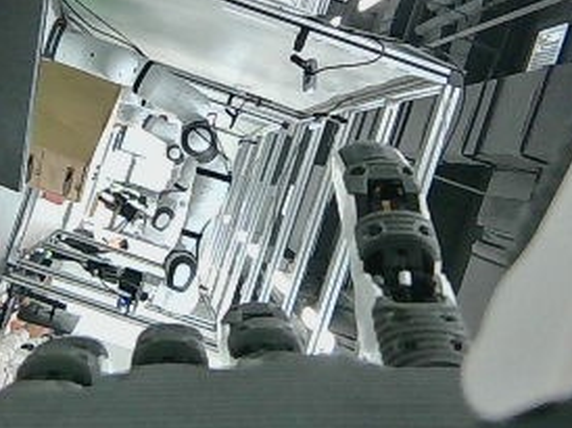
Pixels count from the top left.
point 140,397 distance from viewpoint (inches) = 4.1
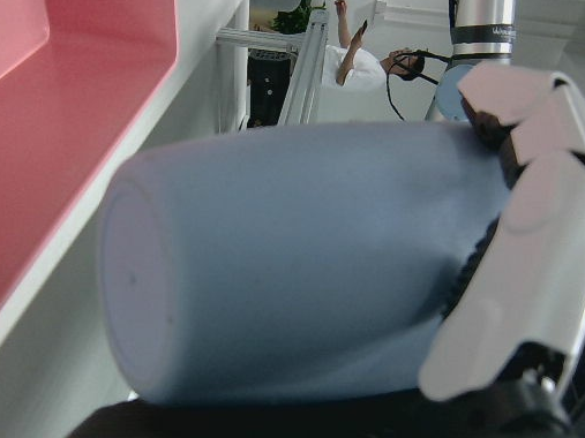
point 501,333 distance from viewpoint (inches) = 3.1
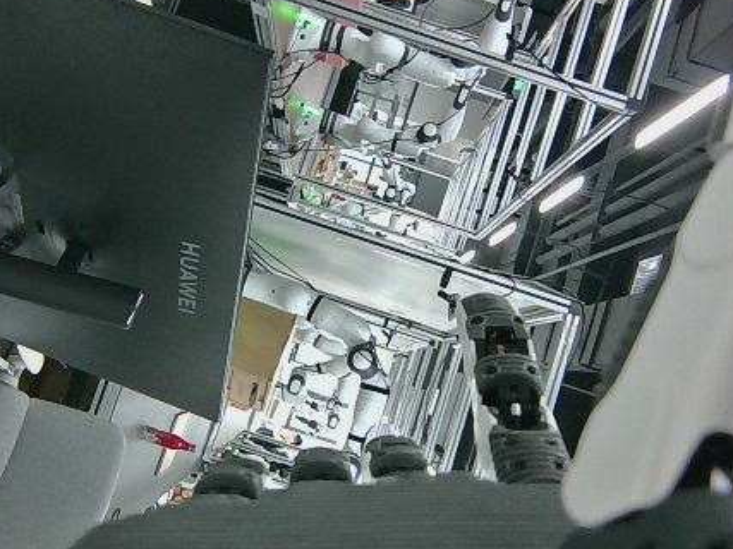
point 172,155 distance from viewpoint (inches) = 26.3
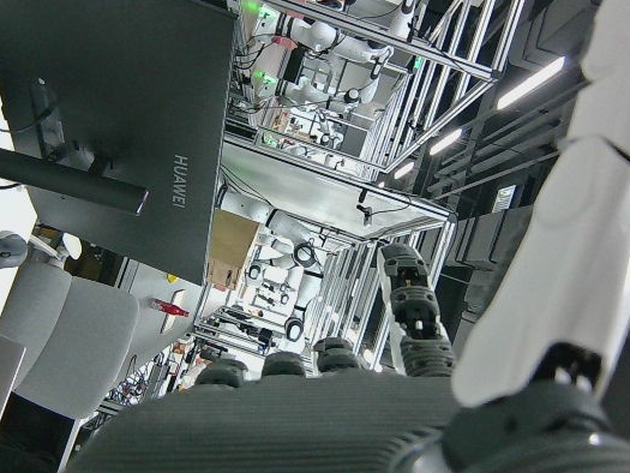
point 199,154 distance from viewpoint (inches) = 28.7
